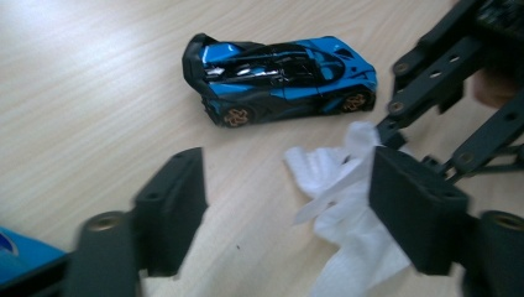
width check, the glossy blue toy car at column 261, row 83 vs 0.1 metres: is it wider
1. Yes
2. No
2

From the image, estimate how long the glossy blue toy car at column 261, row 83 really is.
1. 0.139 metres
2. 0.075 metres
1

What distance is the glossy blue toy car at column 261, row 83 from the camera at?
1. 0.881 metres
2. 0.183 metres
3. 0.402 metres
2

